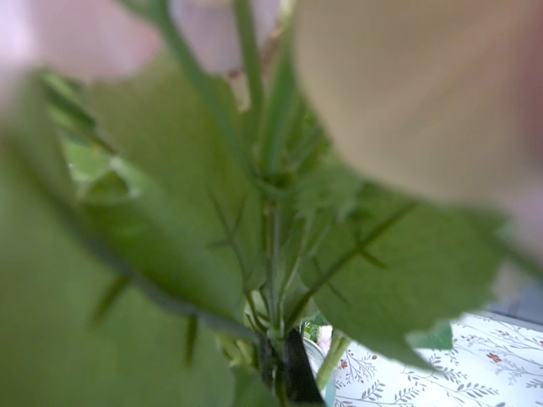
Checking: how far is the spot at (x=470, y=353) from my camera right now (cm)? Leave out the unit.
33.9
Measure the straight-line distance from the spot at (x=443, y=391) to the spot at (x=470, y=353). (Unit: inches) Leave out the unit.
3.5
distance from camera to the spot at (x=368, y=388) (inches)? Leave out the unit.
12.3
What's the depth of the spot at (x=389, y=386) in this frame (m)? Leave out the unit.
0.311
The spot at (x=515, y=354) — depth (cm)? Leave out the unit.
33.2
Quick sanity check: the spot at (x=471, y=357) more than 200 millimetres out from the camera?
yep
